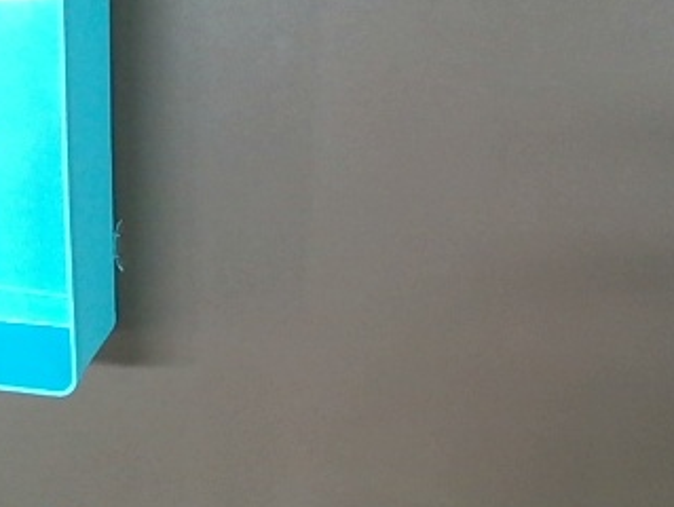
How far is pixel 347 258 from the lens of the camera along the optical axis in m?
0.644

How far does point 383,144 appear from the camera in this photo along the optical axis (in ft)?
2.028

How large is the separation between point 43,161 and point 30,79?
63mm

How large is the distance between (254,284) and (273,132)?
12.2 cm

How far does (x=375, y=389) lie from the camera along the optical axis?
0.671m

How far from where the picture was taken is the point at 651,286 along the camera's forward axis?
0.623m

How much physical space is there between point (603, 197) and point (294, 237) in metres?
0.239

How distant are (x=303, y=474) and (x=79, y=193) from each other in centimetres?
30.0

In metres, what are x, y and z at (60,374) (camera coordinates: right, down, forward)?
(-0.201, 0.089, 0.607)

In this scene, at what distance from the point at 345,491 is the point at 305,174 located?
0.275 metres

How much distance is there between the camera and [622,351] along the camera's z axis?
640 mm

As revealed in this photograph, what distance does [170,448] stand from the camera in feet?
2.319

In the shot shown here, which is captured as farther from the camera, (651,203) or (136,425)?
(136,425)

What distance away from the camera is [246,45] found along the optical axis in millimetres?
610

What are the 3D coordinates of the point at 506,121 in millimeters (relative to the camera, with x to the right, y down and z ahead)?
(126, -98, 603)

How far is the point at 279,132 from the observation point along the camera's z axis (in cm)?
62.5

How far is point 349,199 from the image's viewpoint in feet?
2.073

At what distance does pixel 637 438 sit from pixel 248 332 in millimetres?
330

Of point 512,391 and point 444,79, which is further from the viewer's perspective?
point 512,391

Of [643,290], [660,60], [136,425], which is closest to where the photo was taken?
[660,60]

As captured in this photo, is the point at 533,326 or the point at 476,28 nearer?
the point at 476,28

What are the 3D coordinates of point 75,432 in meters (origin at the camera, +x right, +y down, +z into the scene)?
(-0.224, 0.153, 0.712)

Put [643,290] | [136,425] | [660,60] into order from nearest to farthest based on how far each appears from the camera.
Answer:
[660,60]
[643,290]
[136,425]
